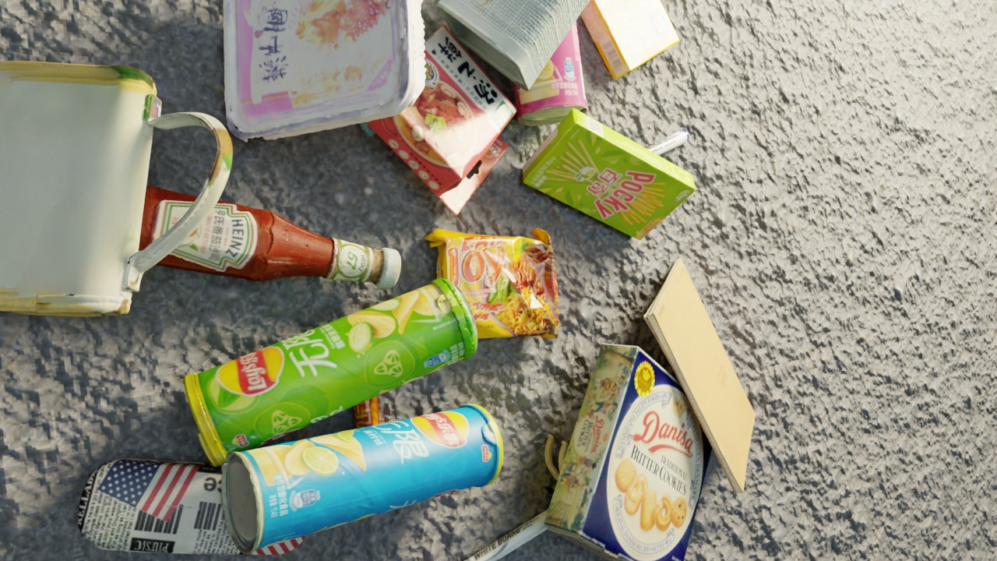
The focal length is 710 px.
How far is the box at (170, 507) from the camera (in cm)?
53.7
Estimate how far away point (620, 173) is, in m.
0.70
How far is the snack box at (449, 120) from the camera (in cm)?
63.7
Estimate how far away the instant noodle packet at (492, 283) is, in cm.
66.4
